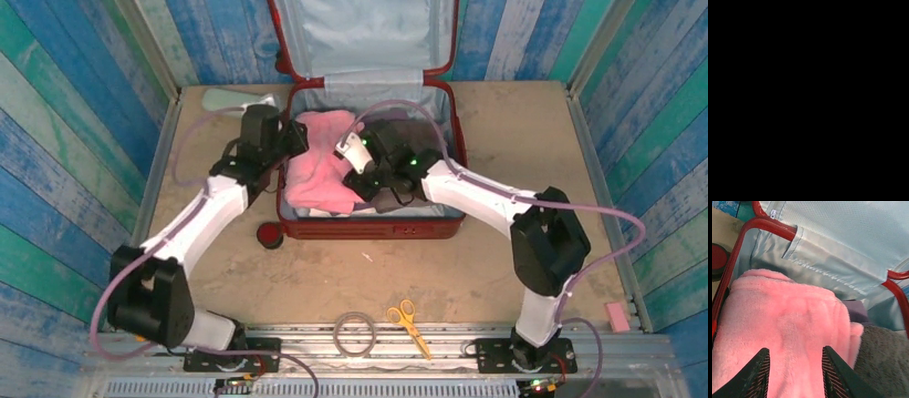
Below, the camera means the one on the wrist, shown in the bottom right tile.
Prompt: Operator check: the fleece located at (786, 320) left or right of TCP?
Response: left

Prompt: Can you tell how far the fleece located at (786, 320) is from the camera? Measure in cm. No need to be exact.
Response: 20cm

